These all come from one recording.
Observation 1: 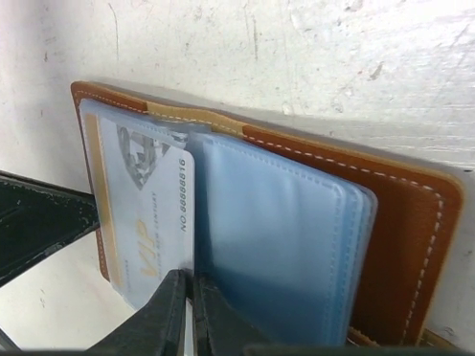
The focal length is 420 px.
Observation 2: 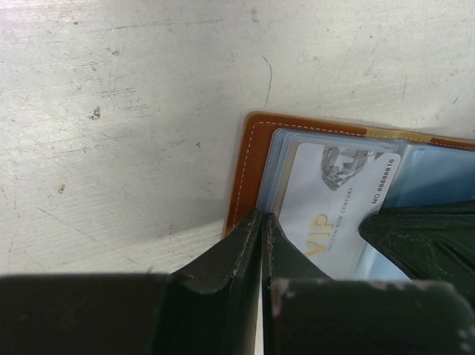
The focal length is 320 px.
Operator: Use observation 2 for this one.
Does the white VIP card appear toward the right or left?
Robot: right
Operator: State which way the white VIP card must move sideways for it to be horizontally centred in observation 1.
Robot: right
